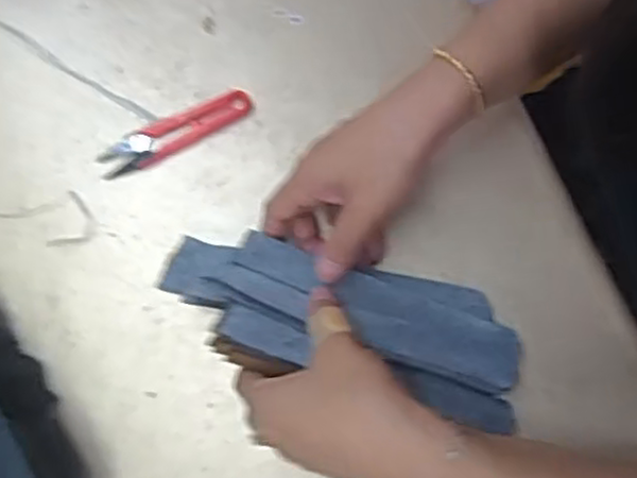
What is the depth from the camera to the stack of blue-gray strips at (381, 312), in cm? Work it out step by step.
Edge pixels: (159, 277), (520, 373)
Real size across the view: about 22.2 cm
Apparent size = sqrt((520 - 159)^2 + (373 - 277)^2) = 374 px
Focal length: about 730 px
Depth = focal length * real size / apparent size = 730 * 22.2 / 374 = 43.3 cm
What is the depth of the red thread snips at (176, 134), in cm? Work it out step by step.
Edge pixels: (101, 167), (252, 99)
Real size across the view: about 11.0 cm
Apparent size = sqrt((252 - 101)^2 + (167 - 99)^2) = 166 px
Depth = focal length * real size / apparent size = 730 * 11.0 / 166 = 48.4 cm
